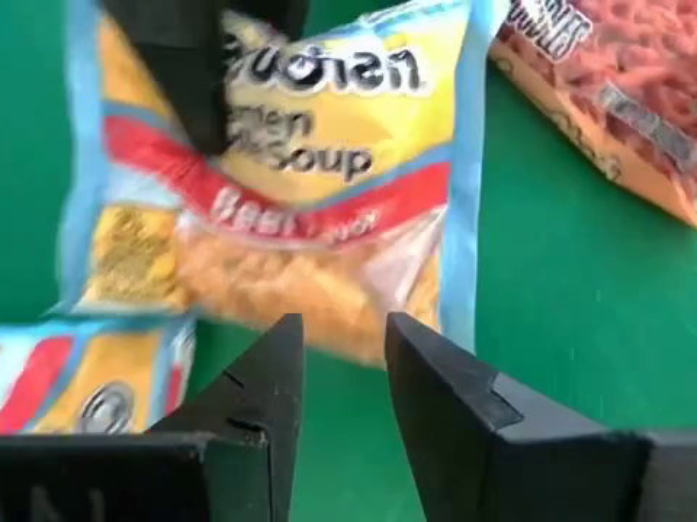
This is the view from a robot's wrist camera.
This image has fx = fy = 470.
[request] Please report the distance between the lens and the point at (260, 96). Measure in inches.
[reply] 5.3 in
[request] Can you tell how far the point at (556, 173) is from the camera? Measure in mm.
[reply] 174 mm
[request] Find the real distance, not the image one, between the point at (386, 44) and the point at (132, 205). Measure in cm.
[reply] 9.2 cm
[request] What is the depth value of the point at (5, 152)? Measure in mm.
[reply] 206 mm
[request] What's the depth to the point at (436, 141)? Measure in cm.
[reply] 14.4 cm
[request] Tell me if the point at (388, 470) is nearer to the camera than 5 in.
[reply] No
